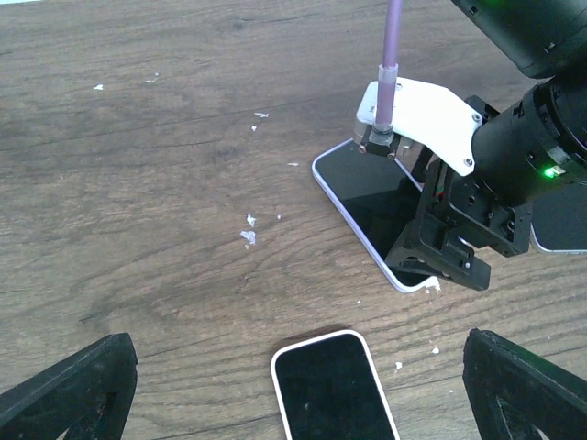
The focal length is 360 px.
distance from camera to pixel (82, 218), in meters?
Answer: around 0.327 m
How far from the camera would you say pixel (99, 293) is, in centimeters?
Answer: around 29.9 cm
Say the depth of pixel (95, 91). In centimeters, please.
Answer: around 39.2 cm
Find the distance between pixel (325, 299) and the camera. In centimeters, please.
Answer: around 30.2 cm
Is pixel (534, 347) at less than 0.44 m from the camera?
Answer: yes
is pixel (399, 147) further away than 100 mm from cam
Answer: yes
